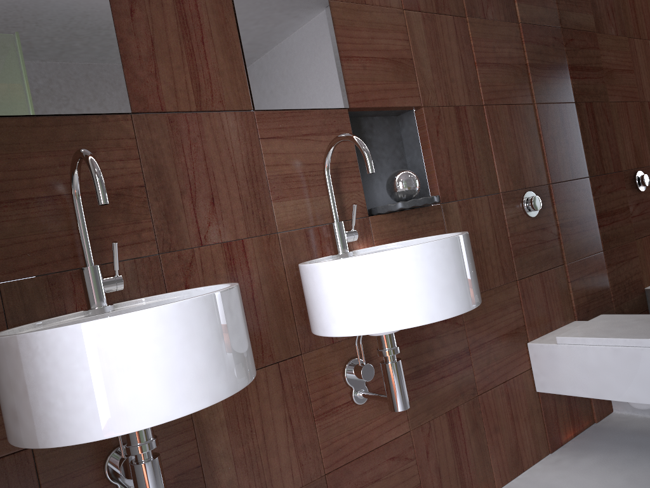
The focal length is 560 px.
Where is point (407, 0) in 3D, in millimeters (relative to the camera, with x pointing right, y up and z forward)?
(267, 787, 1826)

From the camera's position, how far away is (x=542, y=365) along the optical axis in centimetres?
197

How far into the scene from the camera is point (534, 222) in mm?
2107

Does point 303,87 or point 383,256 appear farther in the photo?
point 303,87

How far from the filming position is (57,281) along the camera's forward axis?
113cm

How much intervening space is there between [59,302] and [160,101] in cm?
50

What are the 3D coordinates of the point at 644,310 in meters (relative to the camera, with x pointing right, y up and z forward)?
(1.29, -0.27, 2.28)

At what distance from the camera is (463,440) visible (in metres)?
1.76

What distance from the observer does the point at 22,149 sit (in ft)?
3.65

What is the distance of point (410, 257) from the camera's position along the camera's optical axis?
3.82ft

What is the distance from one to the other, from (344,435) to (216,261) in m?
0.58

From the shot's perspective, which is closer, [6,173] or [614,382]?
[6,173]

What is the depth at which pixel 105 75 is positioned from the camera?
1.22 metres

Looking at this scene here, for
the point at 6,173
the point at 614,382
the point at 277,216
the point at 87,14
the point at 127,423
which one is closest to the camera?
the point at 127,423

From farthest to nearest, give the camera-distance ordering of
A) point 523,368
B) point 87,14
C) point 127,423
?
1. point 523,368
2. point 87,14
3. point 127,423

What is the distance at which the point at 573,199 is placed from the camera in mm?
2272

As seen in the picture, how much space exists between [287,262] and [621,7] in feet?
5.63

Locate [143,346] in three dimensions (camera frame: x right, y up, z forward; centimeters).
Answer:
(-26, -15, 81)

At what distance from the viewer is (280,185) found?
1462 mm

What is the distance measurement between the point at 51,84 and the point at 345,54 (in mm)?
824

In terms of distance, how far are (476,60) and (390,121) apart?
16.5 inches

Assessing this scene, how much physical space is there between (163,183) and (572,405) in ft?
5.65

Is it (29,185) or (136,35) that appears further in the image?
(136,35)
